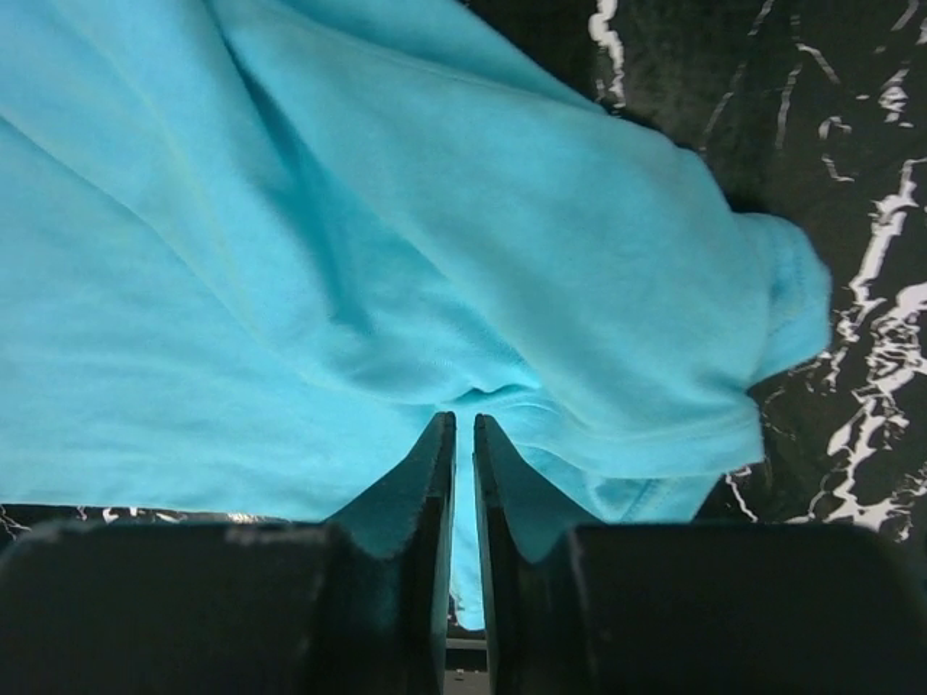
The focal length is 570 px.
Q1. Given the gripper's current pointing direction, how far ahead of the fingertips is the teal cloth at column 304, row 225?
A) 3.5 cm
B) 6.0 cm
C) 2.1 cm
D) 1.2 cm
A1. B) 6.0 cm

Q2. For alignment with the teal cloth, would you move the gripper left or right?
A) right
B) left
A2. B) left

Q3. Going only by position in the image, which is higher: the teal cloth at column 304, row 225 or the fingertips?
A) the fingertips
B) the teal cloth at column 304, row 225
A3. B) the teal cloth at column 304, row 225

